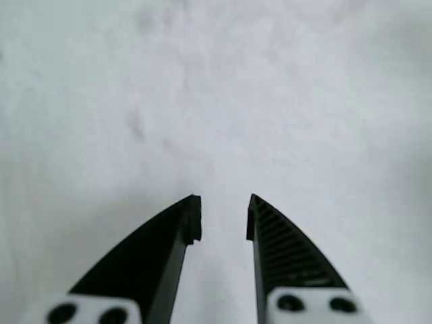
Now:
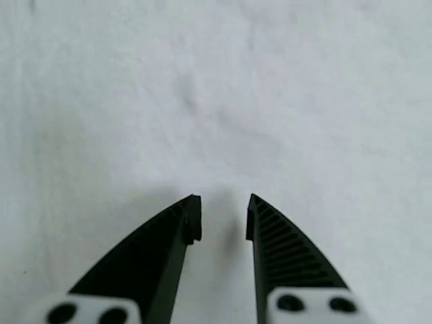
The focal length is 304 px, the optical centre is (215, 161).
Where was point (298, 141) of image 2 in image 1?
[226, 158]
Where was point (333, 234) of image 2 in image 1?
hidden
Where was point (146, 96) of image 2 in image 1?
[101, 127]
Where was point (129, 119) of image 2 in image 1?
[86, 147]
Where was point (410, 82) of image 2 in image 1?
[306, 110]
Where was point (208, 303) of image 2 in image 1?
hidden
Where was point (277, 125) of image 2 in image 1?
[209, 146]
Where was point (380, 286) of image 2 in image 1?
hidden
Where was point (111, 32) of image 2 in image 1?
[69, 75]
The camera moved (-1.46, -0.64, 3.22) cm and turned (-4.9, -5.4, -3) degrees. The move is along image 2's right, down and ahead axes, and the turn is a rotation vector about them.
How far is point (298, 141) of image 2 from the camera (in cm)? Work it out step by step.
Same point in image 1: (226, 158)
Lens distortion: small
Without the rotation = (226, 158) rotated by (4.9, 5.4, 3) degrees = (256, 133)
Shift in x = 256 - 298 = -42 px
Pixels from centre = 256 - 215 = 41 px
Depth = (focal length × move right - pixels from centre × move ahead) / shift = (304 × (-1.46) - 41 × 3.22) / (-42) = (-443.84 - 132.02) / (-42) = -575.86 / (-42) = 13.7 cm
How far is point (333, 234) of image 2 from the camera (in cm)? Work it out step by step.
Same point in image 1: hidden, so can't triangulate
Depth by eye ≈ 12.8 cm
